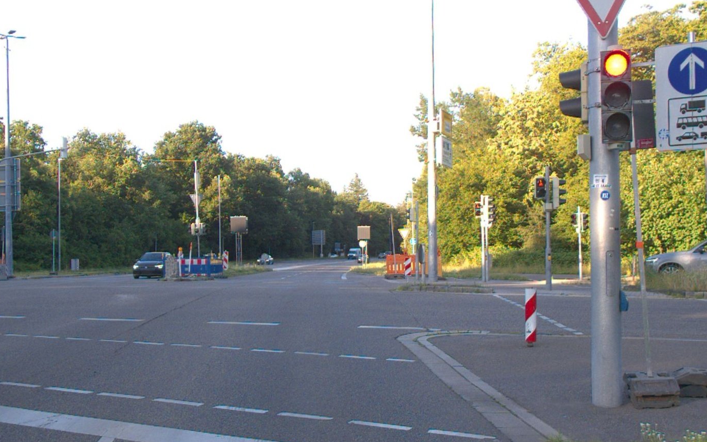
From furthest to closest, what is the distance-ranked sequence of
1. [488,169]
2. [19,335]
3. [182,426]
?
[488,169] → [19,335] → [182,426]

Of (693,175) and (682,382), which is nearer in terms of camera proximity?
(682,382)

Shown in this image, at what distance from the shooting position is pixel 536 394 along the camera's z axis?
835 cm

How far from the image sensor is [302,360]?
10.7 metres

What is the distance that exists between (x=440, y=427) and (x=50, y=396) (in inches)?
160

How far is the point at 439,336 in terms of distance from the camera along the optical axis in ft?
45.0

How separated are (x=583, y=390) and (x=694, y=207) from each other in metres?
37.2

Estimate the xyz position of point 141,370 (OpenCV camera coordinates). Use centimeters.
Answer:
(-259, 174, 998)

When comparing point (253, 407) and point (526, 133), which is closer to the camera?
point (253, 407)

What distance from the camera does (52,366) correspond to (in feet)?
33.8

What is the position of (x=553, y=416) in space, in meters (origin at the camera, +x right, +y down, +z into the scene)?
(1.79, 1.66, 7.48)

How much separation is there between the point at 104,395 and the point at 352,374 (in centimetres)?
291

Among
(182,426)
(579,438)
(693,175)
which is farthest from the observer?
(693,175)

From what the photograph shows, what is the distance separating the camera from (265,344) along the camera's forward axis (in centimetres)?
1241

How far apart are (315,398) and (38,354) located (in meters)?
5.14

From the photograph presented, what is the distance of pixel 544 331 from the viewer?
14.1m

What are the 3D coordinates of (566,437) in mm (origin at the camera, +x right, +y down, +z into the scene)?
(1640, 1586, 6423)

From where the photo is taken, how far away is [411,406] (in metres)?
7.85

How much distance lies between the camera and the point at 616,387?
7851mm

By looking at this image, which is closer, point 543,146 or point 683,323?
point 683,323

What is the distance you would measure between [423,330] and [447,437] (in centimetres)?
776

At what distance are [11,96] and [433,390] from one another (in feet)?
159

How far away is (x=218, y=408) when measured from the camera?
7.59m
